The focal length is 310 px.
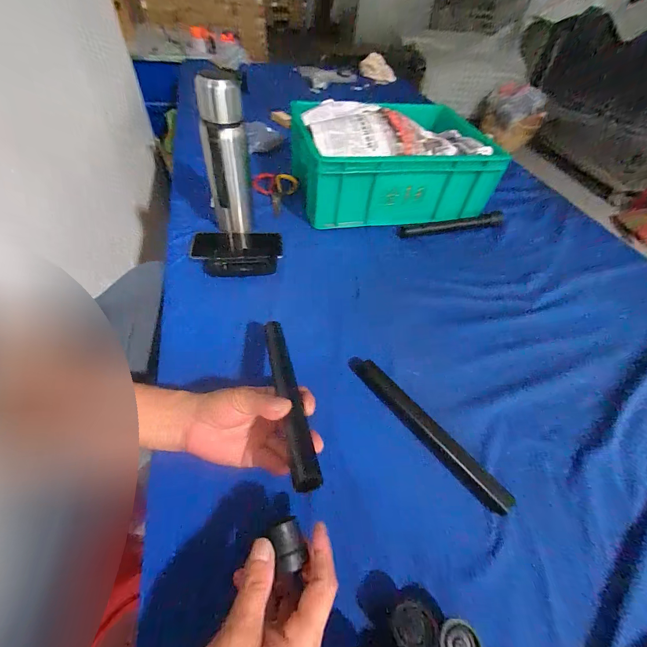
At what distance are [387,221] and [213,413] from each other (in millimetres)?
524

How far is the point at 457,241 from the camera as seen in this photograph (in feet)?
2.09

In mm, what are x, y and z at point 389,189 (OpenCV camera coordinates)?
(128, -262, 600)

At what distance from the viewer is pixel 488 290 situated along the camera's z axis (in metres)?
0.56

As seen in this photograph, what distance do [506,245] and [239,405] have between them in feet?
2.07

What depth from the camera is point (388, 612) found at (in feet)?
0.89

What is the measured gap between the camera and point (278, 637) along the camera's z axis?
0.679 feet

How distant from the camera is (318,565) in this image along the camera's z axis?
0.791ft

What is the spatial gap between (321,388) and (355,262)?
29.5 centimetres

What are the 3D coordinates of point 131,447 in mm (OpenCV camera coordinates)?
(-278, 178, 447)

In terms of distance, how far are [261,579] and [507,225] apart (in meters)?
0.77

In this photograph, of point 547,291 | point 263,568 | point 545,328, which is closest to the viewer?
point 263,568

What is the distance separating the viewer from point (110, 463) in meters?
0.43

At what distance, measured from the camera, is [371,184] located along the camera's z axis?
58.1 centimetres

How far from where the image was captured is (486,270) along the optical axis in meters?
0.59

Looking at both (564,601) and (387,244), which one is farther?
(387,244)

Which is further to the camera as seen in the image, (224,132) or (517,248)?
(517,248)

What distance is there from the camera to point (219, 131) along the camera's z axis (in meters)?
0.46

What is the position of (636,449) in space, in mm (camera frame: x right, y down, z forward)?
(389, 157, 387)

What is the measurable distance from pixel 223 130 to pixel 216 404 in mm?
396

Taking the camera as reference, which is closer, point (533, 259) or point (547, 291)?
point (547, 291)

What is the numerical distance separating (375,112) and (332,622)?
0.80 metres

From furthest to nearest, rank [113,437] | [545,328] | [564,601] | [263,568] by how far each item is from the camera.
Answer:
[545,328], [113,437], [564,601], [263,568]
